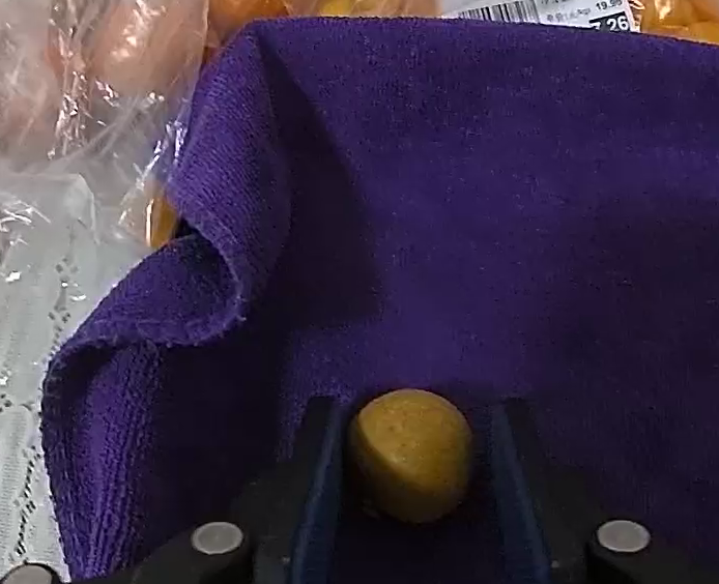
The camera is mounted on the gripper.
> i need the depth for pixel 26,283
I'd say 0.165 metres.
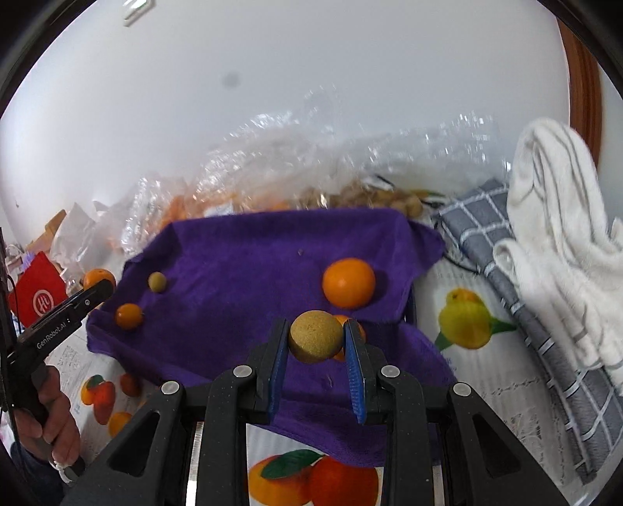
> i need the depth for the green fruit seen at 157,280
I'd say 0.244 metres.
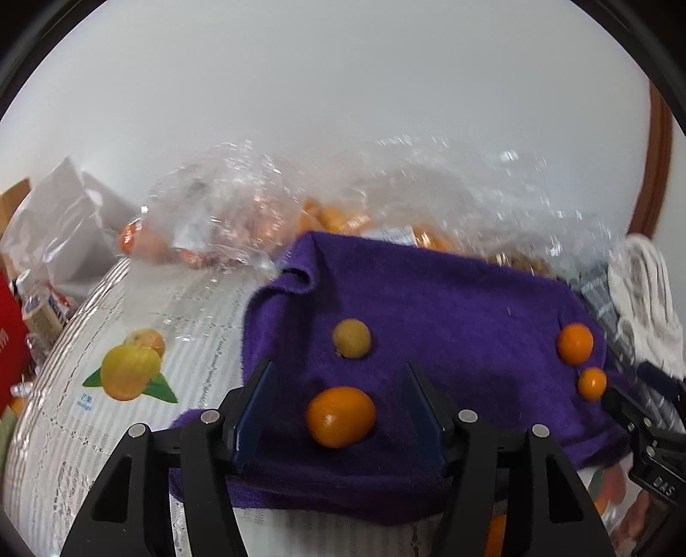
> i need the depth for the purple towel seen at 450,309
I'd say 0.229 metres.
